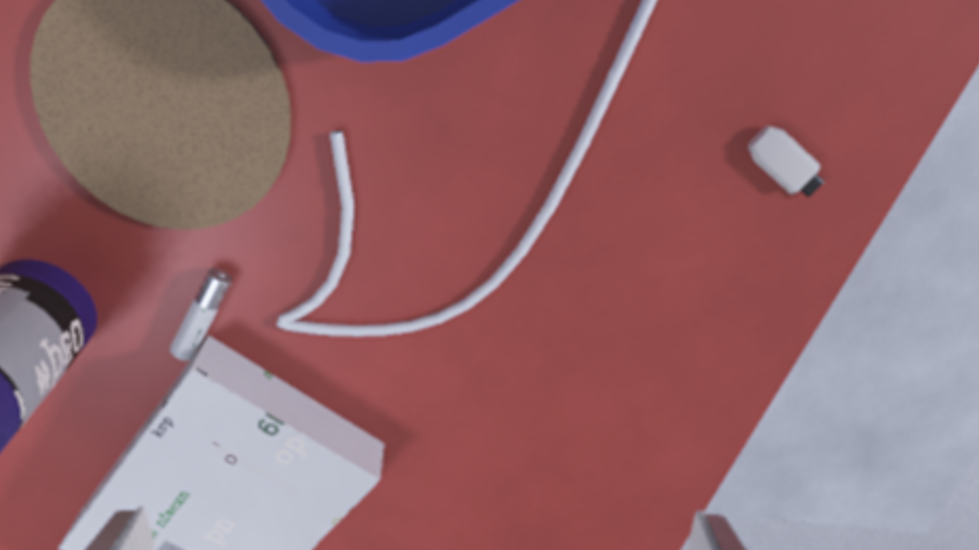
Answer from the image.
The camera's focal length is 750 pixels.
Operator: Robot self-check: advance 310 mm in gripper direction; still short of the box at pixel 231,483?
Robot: No.
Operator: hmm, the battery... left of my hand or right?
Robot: left
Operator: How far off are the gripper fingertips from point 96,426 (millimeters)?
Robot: 278
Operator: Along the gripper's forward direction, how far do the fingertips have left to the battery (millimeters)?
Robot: 182
